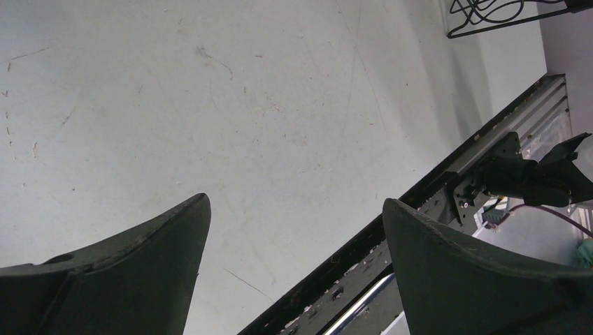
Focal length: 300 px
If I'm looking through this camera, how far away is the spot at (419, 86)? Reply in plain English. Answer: 0.42 metres or so.
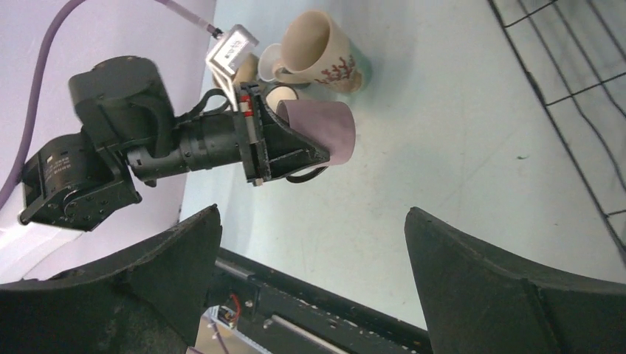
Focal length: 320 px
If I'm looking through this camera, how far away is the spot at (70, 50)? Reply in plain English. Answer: 0.67 metres or so.
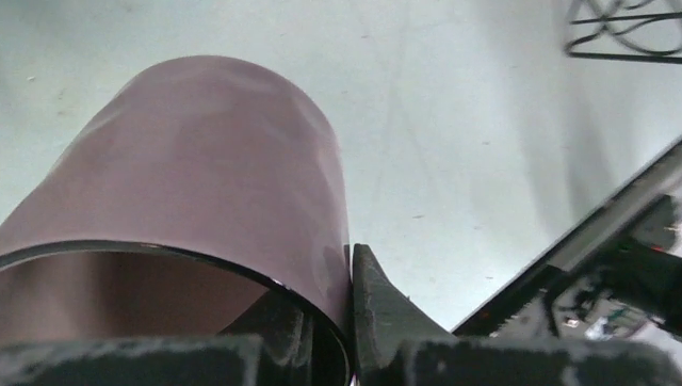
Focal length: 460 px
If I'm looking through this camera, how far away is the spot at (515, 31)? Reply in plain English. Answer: 0.35 metres or so.
